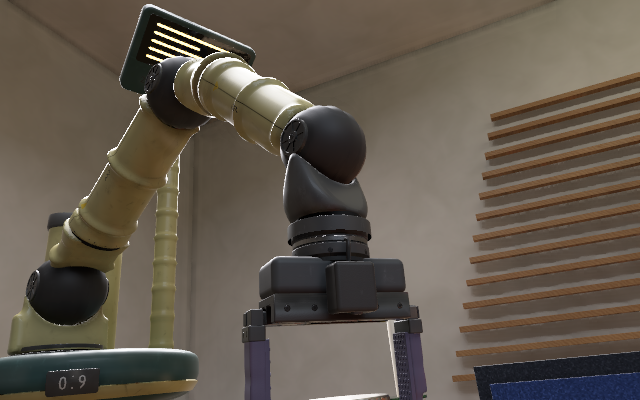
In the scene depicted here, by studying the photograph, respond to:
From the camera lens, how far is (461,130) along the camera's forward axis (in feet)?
10.790

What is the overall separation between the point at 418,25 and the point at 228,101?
10.872 feet

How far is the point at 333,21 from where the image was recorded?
3.298m

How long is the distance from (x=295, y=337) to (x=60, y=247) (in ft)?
9.250

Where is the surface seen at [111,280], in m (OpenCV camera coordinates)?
(-0.410, 0.158, 0.866)

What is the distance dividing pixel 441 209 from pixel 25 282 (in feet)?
8.810

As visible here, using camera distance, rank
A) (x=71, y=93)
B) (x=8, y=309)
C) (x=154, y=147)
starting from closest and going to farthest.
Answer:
1. (x=154, y=147)
2. (x=8, y=309)
3. (x=71, y=93)

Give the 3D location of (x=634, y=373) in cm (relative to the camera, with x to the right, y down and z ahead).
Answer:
(113.1, 62.4, 158.4)

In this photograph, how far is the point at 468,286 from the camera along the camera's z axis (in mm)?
2874

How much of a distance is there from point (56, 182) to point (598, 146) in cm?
349.0

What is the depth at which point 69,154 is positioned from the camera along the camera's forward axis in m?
3.037

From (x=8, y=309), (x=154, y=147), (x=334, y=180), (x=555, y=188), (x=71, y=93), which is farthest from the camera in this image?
(x=71, y=93)

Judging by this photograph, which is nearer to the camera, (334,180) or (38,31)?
(334,180)

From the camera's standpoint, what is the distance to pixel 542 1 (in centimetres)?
329.9

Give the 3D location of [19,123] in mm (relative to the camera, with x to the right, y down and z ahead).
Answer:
(-1878, -478, 2753)

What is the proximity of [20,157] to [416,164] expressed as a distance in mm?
2655

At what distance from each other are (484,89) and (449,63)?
0.380 meters

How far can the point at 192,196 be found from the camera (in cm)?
418.8

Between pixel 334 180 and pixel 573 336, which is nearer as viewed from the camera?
pixel 334 180

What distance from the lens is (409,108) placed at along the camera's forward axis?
352.7 cm

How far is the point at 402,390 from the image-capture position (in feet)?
1.152

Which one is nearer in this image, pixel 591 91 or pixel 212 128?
pixel 591 91

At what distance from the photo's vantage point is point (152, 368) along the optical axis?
2.055 feet
